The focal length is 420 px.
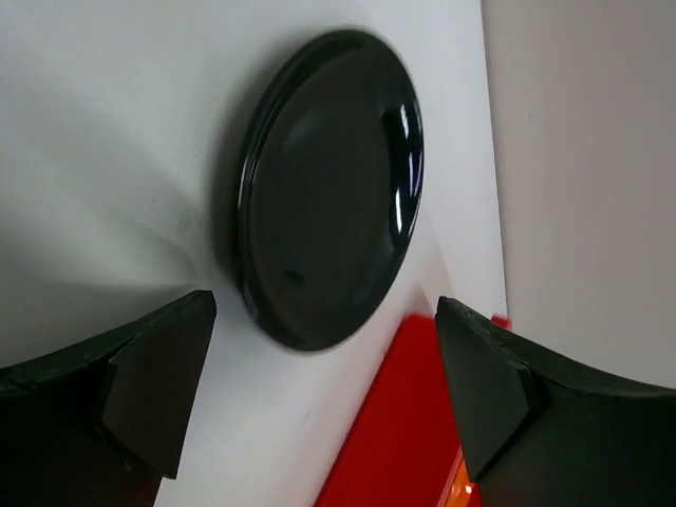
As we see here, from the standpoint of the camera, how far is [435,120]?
29.0cm

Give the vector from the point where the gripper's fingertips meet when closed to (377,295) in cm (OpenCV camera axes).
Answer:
(2.9, 0.5, 9.4)

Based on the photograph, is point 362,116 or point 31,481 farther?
point 362,116

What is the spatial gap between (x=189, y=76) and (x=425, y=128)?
0.185m

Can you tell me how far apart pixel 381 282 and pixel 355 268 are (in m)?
0.025

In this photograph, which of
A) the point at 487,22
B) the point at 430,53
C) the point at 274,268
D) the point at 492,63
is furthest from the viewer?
the point at 492,63

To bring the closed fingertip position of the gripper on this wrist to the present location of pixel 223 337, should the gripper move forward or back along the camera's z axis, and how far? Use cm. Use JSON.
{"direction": "forward", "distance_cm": 1.9}

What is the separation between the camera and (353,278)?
0.227 metres

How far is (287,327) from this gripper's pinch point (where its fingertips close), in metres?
0.039

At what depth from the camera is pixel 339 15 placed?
18.1 centimetres

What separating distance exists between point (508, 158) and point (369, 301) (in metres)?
0.288

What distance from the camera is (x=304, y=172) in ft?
0.568

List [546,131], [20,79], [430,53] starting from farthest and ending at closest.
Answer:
[546,131]
[430,53]
[20,79]

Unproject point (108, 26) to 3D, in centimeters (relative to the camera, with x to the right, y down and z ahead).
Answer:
(-6.0, -6.0, 10.7)

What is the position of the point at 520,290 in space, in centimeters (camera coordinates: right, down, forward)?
(28.9, 5.3, 65.6)

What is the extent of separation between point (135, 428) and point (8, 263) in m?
0.052

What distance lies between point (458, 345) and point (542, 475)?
4.8cm

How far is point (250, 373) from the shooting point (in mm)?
189

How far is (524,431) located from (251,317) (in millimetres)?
111

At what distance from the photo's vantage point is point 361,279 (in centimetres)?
23.4

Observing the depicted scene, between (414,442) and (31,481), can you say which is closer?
(31,481)

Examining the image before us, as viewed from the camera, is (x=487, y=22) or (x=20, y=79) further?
(x=487, y=22)

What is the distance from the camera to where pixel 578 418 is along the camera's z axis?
6.0 centimetres

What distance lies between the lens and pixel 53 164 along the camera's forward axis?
0.342 feet

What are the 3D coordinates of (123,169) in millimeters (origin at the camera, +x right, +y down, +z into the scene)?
(-62, -25, 119)

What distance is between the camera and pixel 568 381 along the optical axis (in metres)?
0.073

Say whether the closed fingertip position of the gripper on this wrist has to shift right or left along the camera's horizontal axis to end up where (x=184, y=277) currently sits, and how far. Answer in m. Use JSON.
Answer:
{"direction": "left", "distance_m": 0.048}
